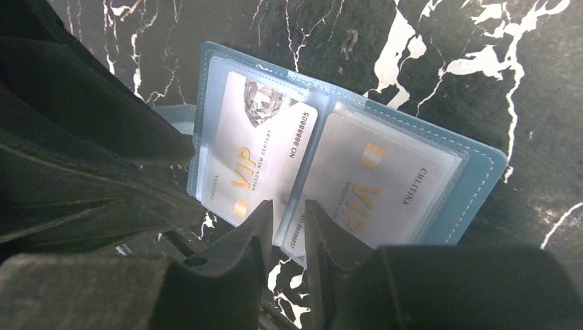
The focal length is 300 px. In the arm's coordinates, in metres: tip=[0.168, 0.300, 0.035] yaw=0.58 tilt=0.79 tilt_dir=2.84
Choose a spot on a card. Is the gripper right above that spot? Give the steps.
Card: at (375, 189)
Spot straight below the gripper: (309, 192)
Error right in the image ≈ 0.039 m
Error up in the image ≈ 0.013 m
Image right, in the arm's axes = (cos(yaw), sin(yaw)) = (cos(0.58), sin(0.58)) = (0.836, 0.548)
Image up, in the arm's axes = (-sin(yaw), cos(yaw)) = (-0.548, 0.836)
Move = error right * image right + error up * image up = 0.039 * (0.836, 0.548) + 0.013 * (-0.548, 0.836) = (0.025, 0.032) m
Goal = tip + move = (0.168, 0.300) + (0.025, 0.032) = (0.193, 0.332) m
Distance to move = sqrt(0.025^2 + 0.032^2) = 0.041 m
Lined up (within 0.02 m)? 0.041 >= 0.02, so no
